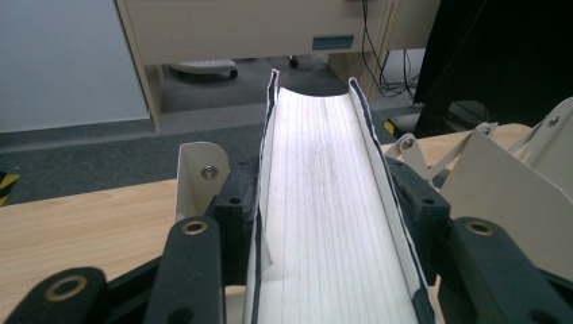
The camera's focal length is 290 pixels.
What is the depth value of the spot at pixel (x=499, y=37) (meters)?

about 1.103 m

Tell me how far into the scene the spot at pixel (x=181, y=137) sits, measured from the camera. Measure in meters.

about 1.414 m

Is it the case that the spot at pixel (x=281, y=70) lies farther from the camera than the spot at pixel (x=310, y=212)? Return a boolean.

true

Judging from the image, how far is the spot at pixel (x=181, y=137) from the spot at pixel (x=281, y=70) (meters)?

about 0.848 m

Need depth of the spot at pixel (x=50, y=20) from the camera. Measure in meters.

about 1.091 m

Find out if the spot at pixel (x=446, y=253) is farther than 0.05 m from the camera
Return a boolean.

true

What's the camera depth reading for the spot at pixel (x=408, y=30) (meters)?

about 1.459 m

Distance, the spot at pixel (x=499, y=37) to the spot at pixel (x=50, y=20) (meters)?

about 1.691 m

